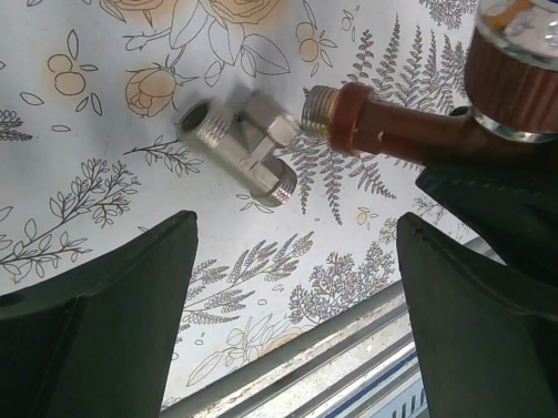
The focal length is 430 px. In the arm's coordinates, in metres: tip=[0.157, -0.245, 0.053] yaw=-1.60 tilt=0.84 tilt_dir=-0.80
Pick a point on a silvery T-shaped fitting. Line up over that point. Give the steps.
Silvery T-shaped fitting: at (242, 140)
Going straight down, the gripper lands at: (230, 185)
Offset right in the picture ~ 0.000 m
Offset up in the picture ~ 0.022 m
Picture right, in the arm's axes = (cos(yaw), sin(yaw)) = (cos(-1.60), sin(-1.60)) = (-0.029, -1.000)
Picture up, in the arm's axes = (-sin(yaw), cos(yaw)) = (1.000, -0.029)
Move = offset right * picture right + offset up * picture up = 0.000 * (-0.029, -1.000) + 0.022 * (1.000, -0.029) = (0.022, -0.001) m
New position = tip + move = (0.157, -0.245) + (0.022, -0.001) = (0.179, -0.246) m
Distance to move = sqrt(0.022**2 + (-0.001)**2) = 0.022 m
Already lined up (within 0.02 m)? 0.022 >= 0.02, so no
